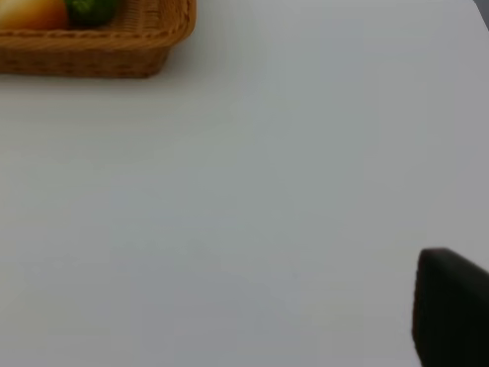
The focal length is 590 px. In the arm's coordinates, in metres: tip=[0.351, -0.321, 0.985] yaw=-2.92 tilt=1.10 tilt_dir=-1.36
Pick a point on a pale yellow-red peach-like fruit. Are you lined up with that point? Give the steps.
Pale yellow-red peach-like fruit: pixel (28, 3)
Spot straight below the gripper: below the picture
Offset right in the picture ≈ -0.125 m
Offset up in the picture ≈ 0.372 m
Picture right, in the arm's axes = (cos(yaw), sin(yaw)) = (cos(-2.92), sin(-2.92)) = (-0.976, -0.220)
Picture up, in the arm's axes = (-sin(yaw), cos(yaw)) = (0.220, -0.976)
Move = offset right × picture right + offset up × picture up = -0.125 × (-0.976, -0.220) + 0.372 × (0.220, -0.976) = (0.204, -0.336) m
Target = tip + move = (0.351, -0.321) + (0.204, -0.336) = (0.555, -0.657) m
Distance to move = √(0.204² + (-0.336)²) = 0.393 m
Lined up (within 0.02 m)? 0.393 ≥ 0.02, so no
